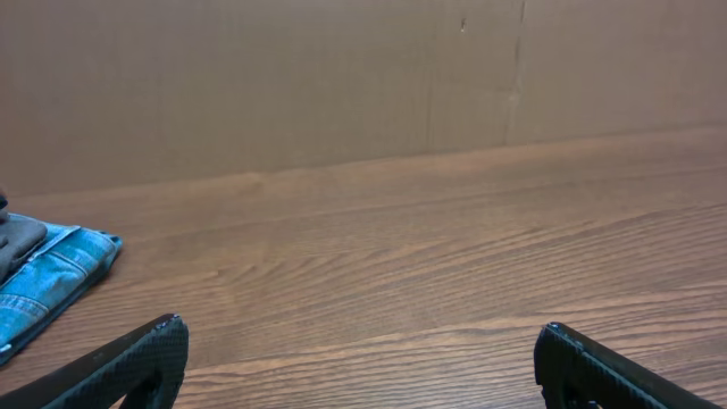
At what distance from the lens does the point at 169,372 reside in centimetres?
8.7

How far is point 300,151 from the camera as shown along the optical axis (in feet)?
2.005

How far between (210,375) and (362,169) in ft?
1.281

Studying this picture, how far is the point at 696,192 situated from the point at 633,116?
0.836 feet

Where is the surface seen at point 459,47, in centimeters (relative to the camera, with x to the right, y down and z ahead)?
(14.9, -25.0, 58.0)

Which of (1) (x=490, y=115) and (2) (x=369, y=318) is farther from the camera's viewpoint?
(1) (x=490, y=115)

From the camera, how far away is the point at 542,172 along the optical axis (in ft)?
1.862

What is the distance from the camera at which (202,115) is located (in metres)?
0.558

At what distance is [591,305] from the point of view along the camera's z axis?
327 millimetres

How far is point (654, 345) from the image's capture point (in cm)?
28.8

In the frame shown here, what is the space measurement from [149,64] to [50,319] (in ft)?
1.160

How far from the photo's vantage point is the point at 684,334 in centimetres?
29.7

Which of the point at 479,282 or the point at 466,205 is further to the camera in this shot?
the point at 466,205

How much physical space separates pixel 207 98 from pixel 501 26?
0.467 metres

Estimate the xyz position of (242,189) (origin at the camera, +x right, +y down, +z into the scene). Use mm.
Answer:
(-185, -25, 557)

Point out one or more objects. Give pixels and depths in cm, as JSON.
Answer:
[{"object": "garment", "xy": [17, 234], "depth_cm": 32.6}, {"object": "brown cardboard wall", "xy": [364, 78], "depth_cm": 57.5}]

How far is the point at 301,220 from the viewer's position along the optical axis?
0.472m

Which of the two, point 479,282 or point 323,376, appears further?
point 479,282
